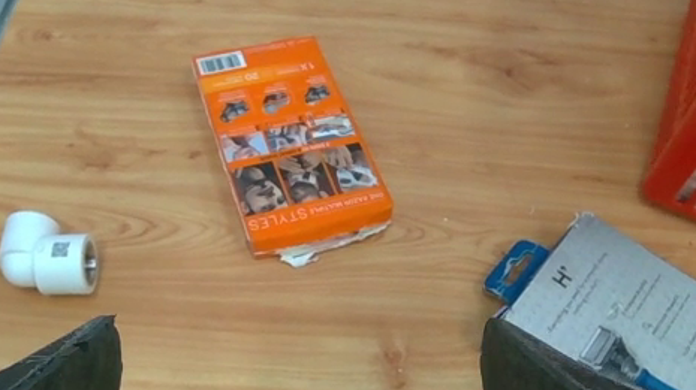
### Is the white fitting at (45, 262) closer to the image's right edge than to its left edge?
No

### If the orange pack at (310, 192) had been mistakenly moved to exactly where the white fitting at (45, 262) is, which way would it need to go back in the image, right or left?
Right

